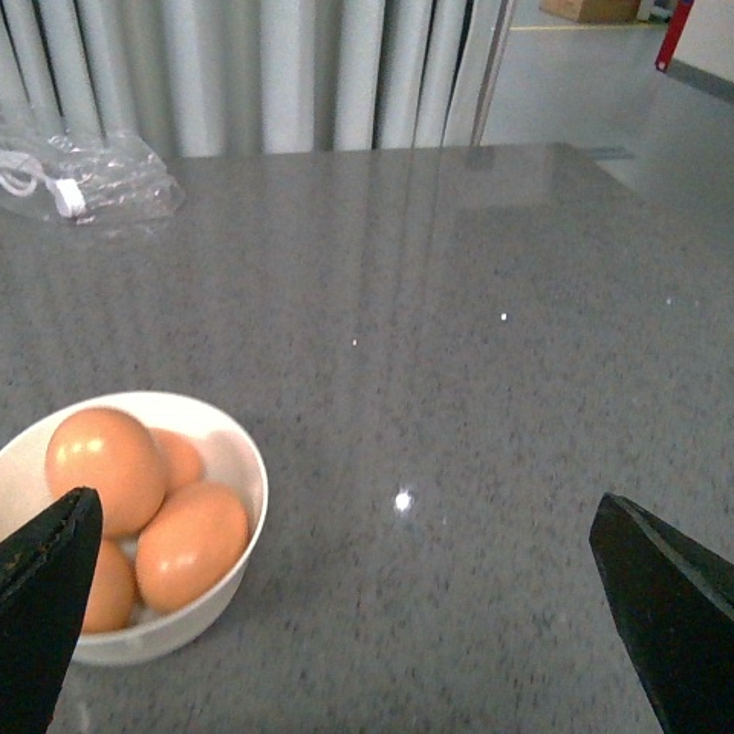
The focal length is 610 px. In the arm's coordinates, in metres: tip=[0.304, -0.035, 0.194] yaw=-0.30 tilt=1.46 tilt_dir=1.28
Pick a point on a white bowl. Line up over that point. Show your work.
White bowl: at (8, 493)
Spot straight below the gripper: below the image
Offset right in the image: about -0.127 m
Offset up in the image: about 0.107 m
Image right, in the arm's axes = (cos(yaw), sin(yaw)) = (cos(-0.30), sin(-0.30)) = (0.955, -0.296)
Image up, in the arm's axes = (-sin(yaw), cos(yaw)) = (0.296, 0.955)
Move = offset right * image right + offset up * image up = -0.127 * (0.955, -0.296) + 0.107 * (0.296, 0.955) = (-0.090, 0.140) m
New position = tip + move = (0.304, -0.035) + (-0.090, 0.140) = (0.214, 0.105) m
Length of the move = sqrt((-0.090)^2 + 0.140^2) = 0.166 m
Lined up to begin with (within 0.02 m)? 0.166 >= 0.02, so no
